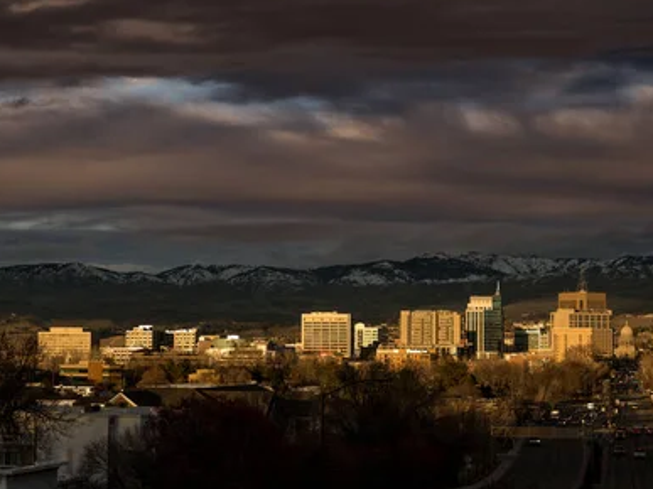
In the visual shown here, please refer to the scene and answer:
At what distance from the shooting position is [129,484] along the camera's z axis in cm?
7928

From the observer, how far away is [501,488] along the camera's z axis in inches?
2977

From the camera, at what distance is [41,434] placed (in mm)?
75011

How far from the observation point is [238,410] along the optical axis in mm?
79530

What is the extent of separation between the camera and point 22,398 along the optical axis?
66976 millimetres

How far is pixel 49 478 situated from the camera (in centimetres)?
7633
